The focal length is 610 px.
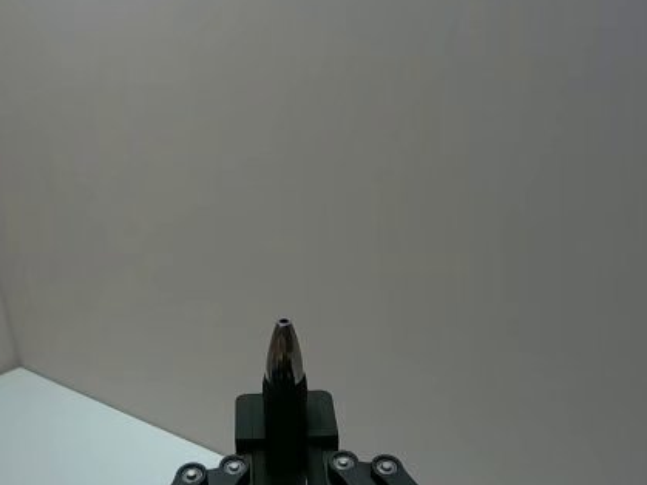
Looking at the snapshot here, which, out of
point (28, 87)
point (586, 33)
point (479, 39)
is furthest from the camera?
point (28, 87)

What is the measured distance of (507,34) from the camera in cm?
31.0

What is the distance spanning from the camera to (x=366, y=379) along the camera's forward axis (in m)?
0.434

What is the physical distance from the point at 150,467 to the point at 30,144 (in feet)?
1.182

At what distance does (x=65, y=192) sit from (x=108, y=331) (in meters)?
0.155

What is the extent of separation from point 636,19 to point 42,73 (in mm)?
513

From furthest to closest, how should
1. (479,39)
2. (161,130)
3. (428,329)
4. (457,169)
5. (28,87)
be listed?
(28,87) > (161,130) > (428,329) > (457,169) > (479,39)

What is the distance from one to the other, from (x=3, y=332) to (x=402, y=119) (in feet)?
2.174

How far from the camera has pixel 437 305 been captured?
0.381 meters

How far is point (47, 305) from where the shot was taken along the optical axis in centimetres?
71.4

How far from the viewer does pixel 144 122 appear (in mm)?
500

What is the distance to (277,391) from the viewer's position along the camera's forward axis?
138 millimetres

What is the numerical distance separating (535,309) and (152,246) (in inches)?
13.49

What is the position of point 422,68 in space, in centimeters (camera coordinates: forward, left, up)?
(34.3, -5.5, 9.7)

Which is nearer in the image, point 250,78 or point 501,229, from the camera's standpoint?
point 501,229

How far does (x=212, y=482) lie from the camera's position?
129 mm

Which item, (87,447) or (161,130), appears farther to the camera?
(87,447)

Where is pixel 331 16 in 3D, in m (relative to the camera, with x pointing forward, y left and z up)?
(0.366, -0.004, 0.137)

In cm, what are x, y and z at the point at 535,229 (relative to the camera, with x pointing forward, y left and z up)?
(33.0, -11.0, 0.7)

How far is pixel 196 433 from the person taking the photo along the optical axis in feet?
1.934

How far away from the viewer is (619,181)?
29.7 cm

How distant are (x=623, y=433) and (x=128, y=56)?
1.420ft

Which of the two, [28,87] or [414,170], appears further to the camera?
[28,87]
